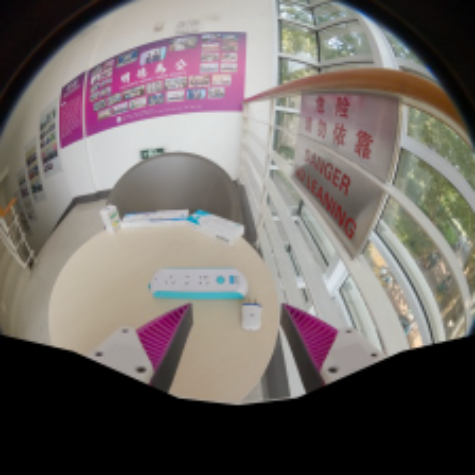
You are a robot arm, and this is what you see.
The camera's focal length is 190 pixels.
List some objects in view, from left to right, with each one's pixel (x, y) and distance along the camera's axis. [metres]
gray chair: [168, 181], 1.057 m
white and blue power strip: [196, 283], 0.343 m
white power adapter: [251, 312], 0.316 m

